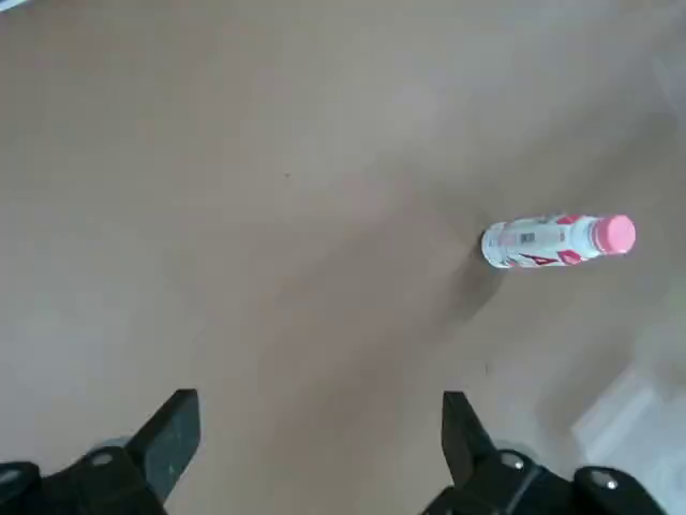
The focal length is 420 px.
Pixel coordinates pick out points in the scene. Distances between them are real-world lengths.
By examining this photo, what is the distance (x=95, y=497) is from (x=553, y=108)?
0.752 m

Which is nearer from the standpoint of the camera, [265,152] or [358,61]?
[265,152]

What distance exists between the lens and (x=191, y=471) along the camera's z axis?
49.0 centimetres

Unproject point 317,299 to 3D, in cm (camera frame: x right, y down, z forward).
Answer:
(-3.5, 4.7, 53.9)

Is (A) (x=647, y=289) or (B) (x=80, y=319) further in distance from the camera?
(A) (x=647, y=289)

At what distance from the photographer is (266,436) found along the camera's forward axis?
20.35 inches

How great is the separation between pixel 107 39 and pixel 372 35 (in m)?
0.327

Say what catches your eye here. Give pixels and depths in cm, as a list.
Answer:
- bottle (547,241): 49.2 cm

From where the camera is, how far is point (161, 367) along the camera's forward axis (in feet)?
1.580

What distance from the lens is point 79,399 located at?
0.456 meters

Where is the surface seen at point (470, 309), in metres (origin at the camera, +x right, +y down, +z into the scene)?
(0.183, 0.067, 0.607)

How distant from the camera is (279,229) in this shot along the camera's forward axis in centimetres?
52.5

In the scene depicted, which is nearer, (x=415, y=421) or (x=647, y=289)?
(x=415, y=421)

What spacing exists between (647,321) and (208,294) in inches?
28.53

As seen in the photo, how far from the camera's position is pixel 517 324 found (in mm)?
632

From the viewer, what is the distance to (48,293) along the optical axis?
448 millimetres

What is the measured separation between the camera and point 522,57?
64.2 cm

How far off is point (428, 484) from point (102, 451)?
1.906ft
